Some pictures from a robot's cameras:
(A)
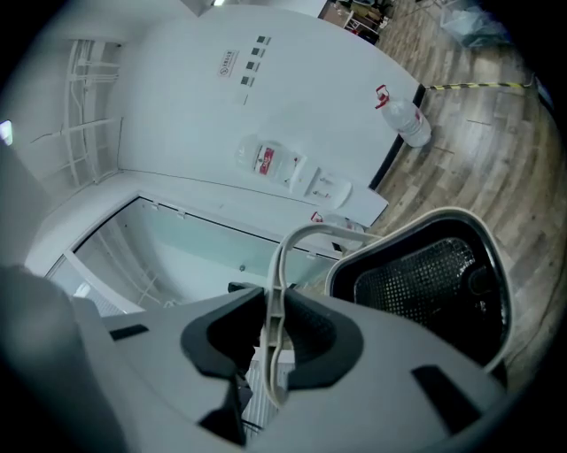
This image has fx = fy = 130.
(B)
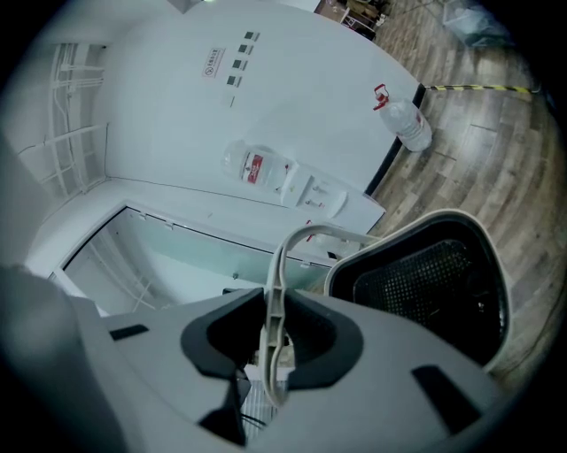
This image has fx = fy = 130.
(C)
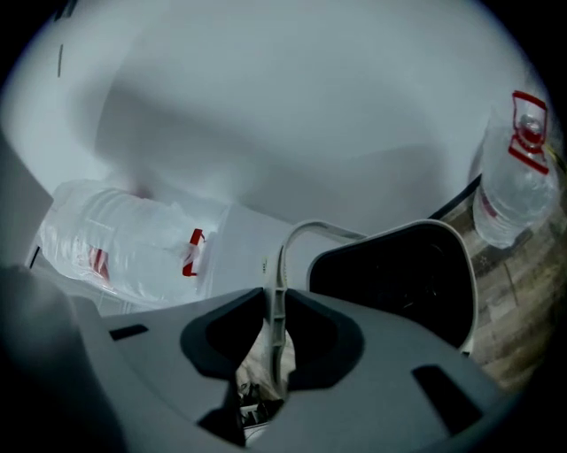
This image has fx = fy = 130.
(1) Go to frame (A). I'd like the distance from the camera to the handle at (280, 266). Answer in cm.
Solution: approx. 10.8 cm
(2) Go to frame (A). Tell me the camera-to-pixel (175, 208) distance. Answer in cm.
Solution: approx. 103.9 cm
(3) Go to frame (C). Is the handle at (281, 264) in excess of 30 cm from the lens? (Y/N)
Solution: N
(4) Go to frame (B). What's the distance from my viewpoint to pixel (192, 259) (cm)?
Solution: approx. 142.1 cm
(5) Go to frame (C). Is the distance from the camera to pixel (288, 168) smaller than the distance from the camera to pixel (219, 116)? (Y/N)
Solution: N
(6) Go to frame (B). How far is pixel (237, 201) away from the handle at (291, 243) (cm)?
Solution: approx. 111.5 cm
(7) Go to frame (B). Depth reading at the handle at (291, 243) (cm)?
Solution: approx. 11.6 cm
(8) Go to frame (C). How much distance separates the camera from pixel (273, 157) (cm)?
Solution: approx. 22.5 cm
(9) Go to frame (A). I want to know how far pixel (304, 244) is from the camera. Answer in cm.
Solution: approx. 123.8 cm
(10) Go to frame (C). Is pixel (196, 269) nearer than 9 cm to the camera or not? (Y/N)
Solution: N
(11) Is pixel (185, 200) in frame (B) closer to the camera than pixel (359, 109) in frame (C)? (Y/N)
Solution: N
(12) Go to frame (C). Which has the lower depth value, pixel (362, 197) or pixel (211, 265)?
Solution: pixel (211, 265)
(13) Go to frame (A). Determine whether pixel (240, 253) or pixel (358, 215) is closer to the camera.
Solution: pixel (358, 215)
